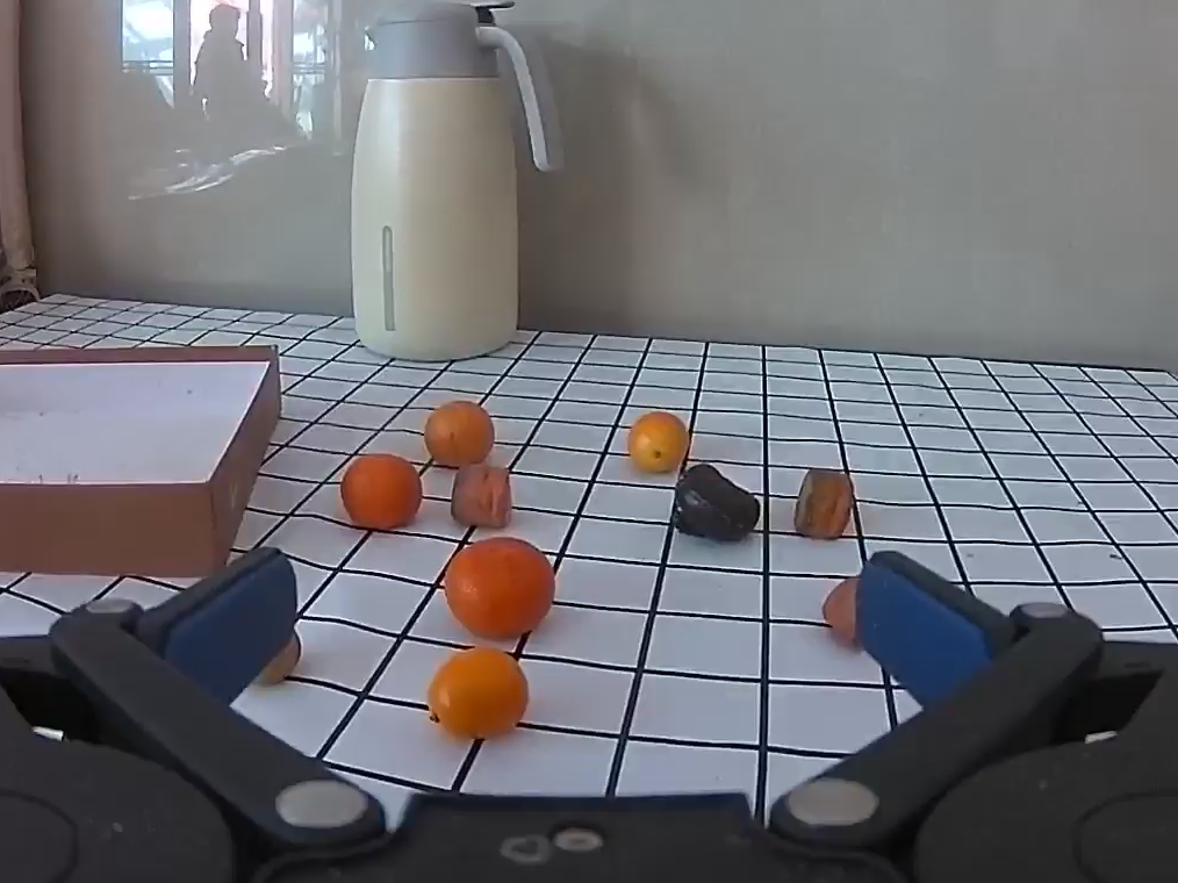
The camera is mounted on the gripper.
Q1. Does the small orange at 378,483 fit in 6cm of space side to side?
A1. Yes.

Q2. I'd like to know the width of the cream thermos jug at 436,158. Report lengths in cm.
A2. 12.8cm.

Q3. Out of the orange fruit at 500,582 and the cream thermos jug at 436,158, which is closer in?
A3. The orange fruit.

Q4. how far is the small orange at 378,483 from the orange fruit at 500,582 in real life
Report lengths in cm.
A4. 11.0cm.

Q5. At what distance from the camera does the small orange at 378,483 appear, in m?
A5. 0.405m.

